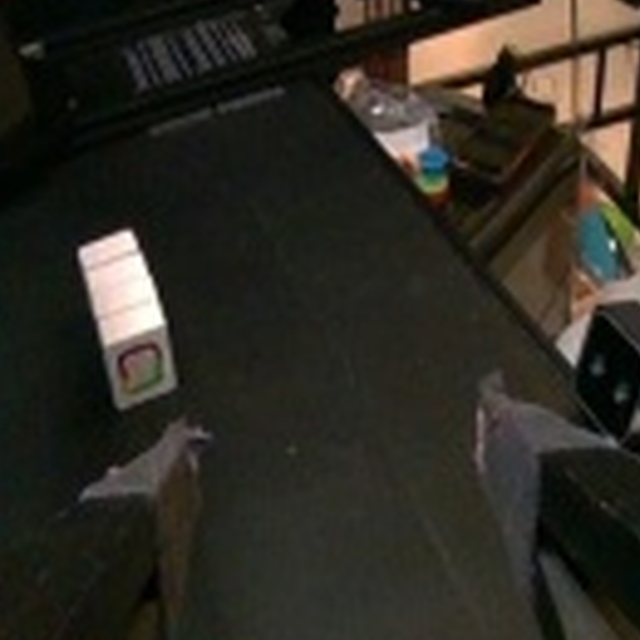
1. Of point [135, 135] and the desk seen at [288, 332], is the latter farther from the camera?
No.
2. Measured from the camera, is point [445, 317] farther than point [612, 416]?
Yes.
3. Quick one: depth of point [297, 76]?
0.734 m.
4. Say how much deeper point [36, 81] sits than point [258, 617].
0.354 m.
